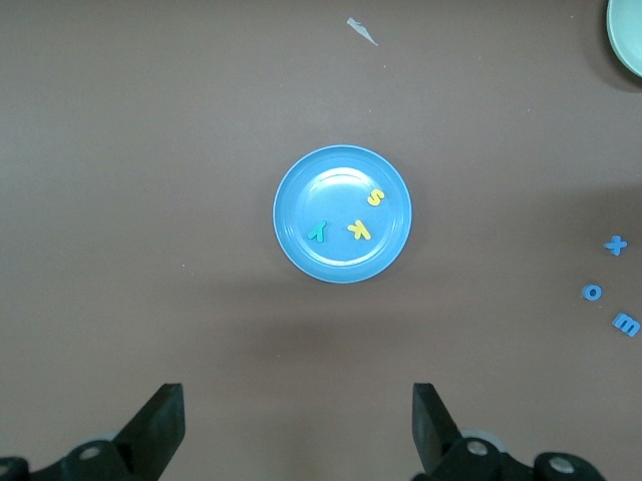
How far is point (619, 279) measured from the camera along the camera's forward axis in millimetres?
589

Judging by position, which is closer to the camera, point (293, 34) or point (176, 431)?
point (176, 431)

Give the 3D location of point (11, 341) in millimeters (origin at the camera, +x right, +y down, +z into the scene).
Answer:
(-490, 151, 604)

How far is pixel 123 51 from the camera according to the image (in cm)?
54.8

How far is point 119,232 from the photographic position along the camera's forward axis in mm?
582

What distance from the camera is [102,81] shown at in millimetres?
553

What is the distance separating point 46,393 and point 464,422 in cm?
66.9

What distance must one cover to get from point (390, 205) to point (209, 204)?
26.7 centimetres

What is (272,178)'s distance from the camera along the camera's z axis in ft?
1.874

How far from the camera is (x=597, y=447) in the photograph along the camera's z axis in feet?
2.043

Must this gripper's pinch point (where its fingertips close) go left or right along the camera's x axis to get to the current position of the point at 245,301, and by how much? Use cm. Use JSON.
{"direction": "left", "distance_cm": 11.0}

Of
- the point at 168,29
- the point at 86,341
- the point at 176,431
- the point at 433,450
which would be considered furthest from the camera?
the point at 86,341

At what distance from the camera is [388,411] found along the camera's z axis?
2.019 feet

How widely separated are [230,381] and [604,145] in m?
0.666

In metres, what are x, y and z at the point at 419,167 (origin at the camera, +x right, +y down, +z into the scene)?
(0.140, -0.113, 0.569)

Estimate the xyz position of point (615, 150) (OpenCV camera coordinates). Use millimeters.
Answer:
(427, -138, 565)

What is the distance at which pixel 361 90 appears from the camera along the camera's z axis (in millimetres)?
555

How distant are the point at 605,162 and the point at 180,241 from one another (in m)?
0.641

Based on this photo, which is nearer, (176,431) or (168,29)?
(176,431)

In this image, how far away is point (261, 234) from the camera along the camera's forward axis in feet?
1.909

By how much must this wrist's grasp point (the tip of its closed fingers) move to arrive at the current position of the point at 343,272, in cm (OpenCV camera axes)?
(3.9, -2.2, 40.9)

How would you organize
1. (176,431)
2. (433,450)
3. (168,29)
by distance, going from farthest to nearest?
1. (168,29)
2. (176,431)
3. (433,450)

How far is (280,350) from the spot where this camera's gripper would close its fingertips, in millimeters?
455

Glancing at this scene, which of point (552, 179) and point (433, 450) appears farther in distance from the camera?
point (552, 179)

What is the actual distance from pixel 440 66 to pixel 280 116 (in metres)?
0.240

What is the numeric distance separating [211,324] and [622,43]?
71.2 centimetres

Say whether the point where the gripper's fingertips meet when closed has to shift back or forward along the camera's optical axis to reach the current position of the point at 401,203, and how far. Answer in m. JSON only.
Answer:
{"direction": "forward", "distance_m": 0.393}
